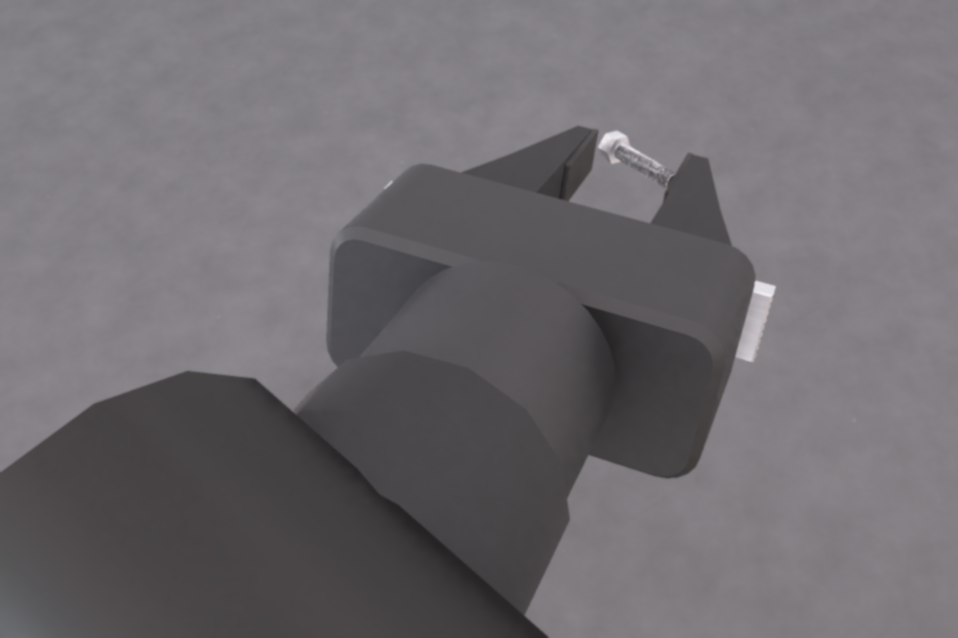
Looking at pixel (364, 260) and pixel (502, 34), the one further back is pixel (502, 34).
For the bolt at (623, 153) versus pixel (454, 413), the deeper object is the bolt at (623, 153).
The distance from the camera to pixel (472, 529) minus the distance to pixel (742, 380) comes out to -1386 mm.
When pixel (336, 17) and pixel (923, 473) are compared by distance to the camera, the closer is pixel (923, 473).
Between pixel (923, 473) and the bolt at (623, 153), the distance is 1232 mm.
